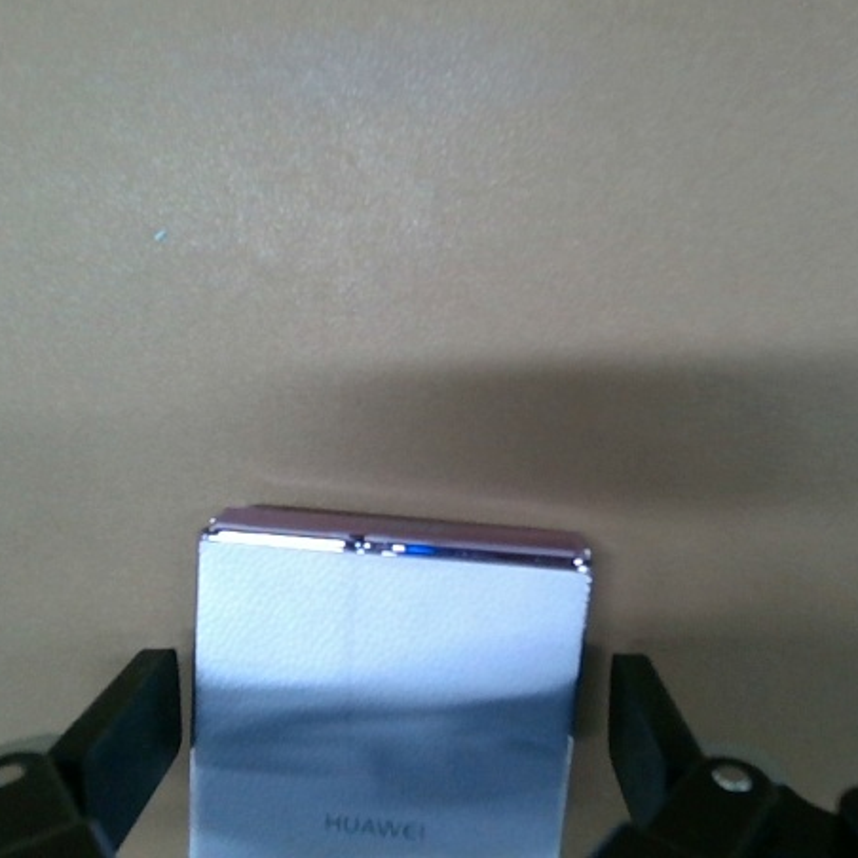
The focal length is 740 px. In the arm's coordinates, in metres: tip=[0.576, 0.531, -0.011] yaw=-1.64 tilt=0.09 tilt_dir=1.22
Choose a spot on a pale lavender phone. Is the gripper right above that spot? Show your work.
Pale lavender phone: pixel (390, 678)
Spot straight below the gripper: (402, 672)
Gap right in the picture ≈ 0.002 m
Gap up in the picture ≈ 0.011 m
Picture right, in the arm's axes = (cos(yaw), sin(yaw)) = (cos(-1.64), sin(-1.64)) = (-0.069, -0.998)
Picture up, in the arm's axes = (-sin(yaw), cos(yaw)) = (0.998, -0.069)
Move = gap right × picture right + gap up × picture up = 0.002 × (-0.069, -0.998) + 0.011 × (0.998, -0.069) = (0.011, -0.003) m
Goal = tip + move = (0.576, 0.531) + (0.011, -0.003) = (0.587, 0.528) m
Distance to move = √(0.011² + (-0.003)²) = 0.011 m
Lined up (within 0.02 m)? 0.011 < 0.02, so yes
